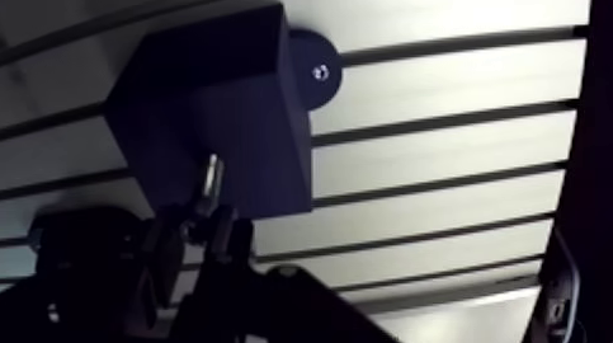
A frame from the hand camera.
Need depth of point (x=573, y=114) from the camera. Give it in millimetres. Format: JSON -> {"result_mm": 273}
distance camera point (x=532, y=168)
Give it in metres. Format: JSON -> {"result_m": 0.308}
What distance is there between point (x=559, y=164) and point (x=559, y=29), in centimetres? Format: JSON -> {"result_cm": 10.3}
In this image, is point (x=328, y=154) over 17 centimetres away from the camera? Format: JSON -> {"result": true}
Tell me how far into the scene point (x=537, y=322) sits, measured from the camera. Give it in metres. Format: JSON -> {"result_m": 0.426}
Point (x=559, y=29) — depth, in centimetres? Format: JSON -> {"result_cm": 24.4}
